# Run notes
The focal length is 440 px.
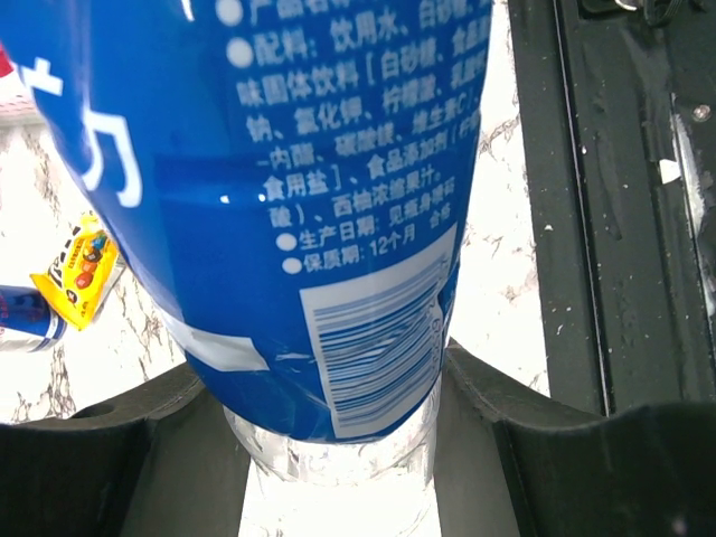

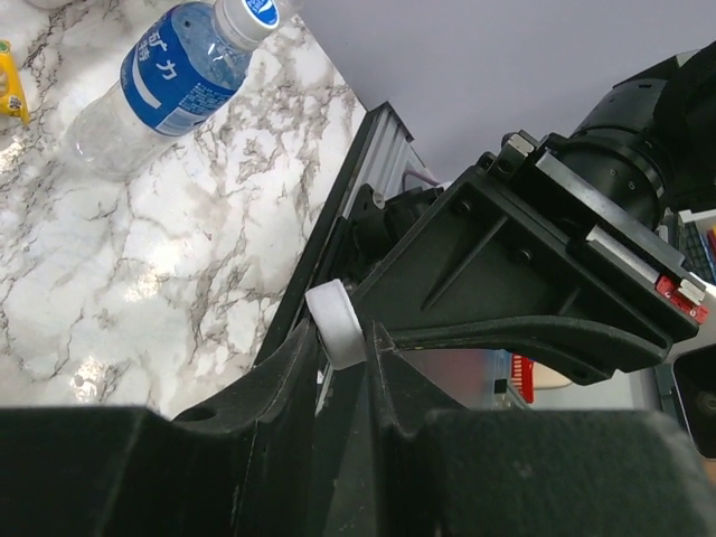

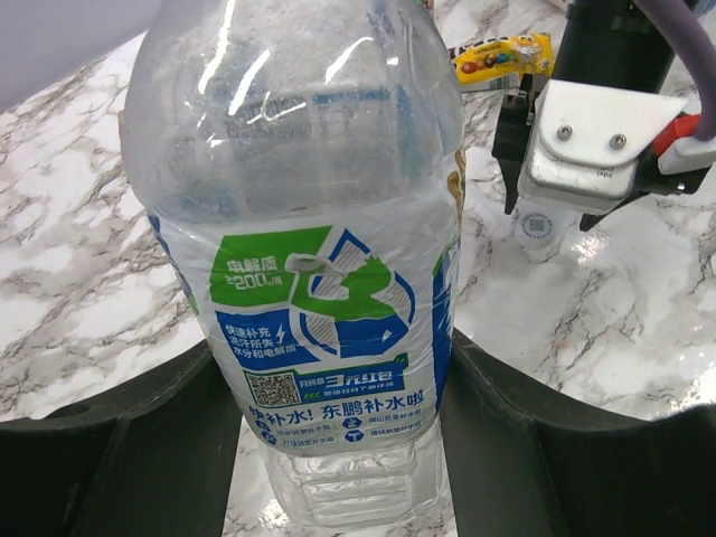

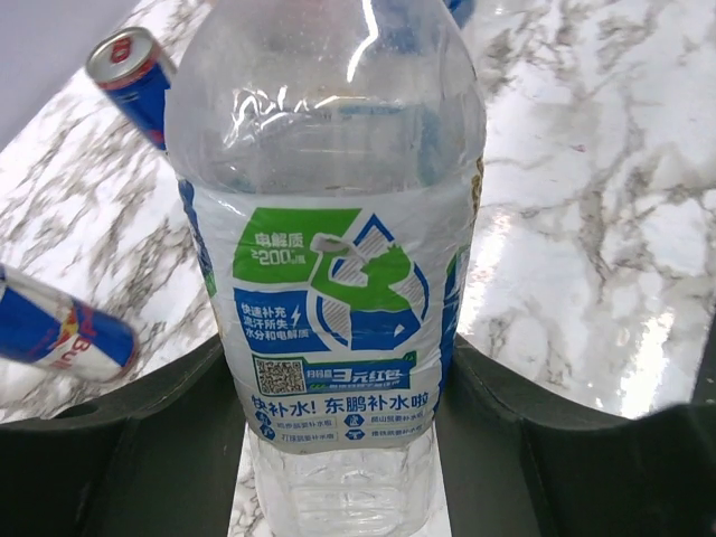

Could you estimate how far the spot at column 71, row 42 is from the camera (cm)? 54.6 cm
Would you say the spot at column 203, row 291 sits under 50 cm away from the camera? Yes
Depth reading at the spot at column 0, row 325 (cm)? 24.9 cm
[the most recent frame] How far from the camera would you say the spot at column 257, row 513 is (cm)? 27.5 cm
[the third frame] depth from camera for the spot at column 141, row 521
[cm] 7.5 cm
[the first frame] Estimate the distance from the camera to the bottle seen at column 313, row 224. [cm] 5.5 cm
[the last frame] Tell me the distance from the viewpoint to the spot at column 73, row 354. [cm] 29.5 cm
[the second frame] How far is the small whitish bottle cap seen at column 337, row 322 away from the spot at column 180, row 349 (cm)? 28.9 cm
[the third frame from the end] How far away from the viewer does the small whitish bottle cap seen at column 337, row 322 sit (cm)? 14.6 cm
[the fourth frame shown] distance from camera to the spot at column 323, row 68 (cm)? 6.9 cm
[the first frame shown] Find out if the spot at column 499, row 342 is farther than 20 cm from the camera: Yes
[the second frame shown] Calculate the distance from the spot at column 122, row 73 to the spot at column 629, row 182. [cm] 31.2 cm
